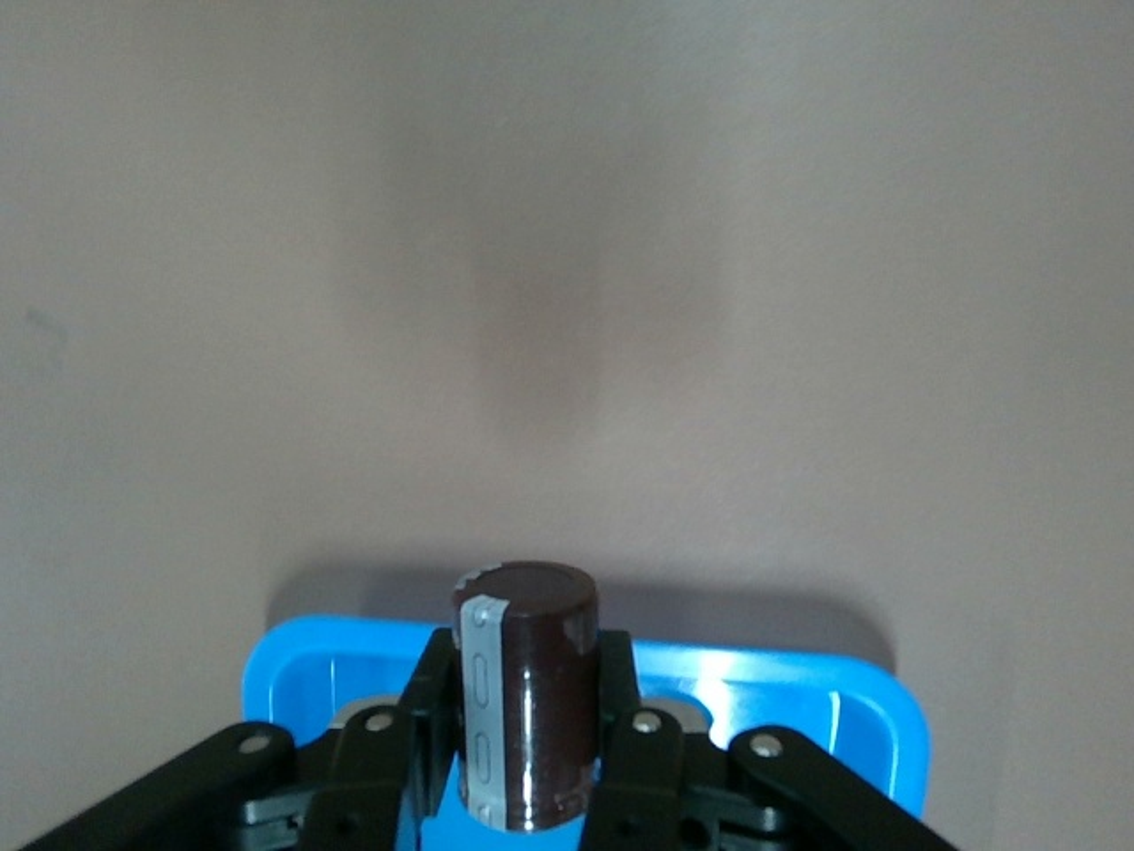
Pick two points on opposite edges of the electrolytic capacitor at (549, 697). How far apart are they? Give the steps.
Real size ≈ 2.7 cm
Opposite edges: (461, 697), (598, 697)
Size in pixels = 598 - 461 = 137 px
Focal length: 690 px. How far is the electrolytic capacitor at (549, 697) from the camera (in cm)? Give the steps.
Depth = focal length · real size / size in pixels = 690 · 2.7 / 137 = 13.6 cm
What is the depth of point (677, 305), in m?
0.256
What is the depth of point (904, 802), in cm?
24.7
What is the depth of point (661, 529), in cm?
27.2
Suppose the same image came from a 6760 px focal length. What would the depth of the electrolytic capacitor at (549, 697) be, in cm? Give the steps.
Depth = focal length · real size / size in pixels = 6760 · 2.7 / 137 = 133.2 cm
